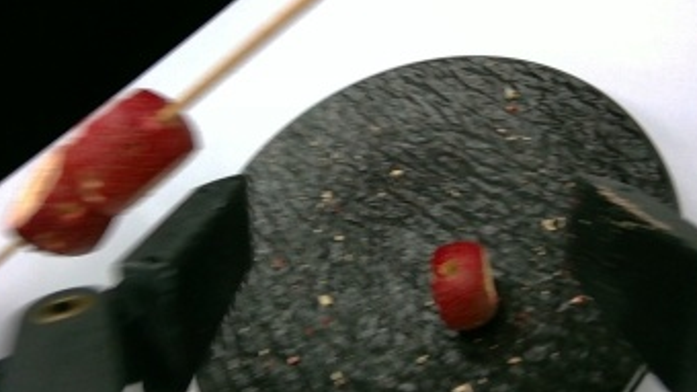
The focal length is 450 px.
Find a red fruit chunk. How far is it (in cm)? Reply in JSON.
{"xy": [460, 280], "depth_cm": 14.5}
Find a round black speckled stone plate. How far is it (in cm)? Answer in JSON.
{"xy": [433, 159], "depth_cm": 22.0}
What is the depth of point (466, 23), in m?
0.306
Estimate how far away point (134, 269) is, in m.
0.064
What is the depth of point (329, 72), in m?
0.336
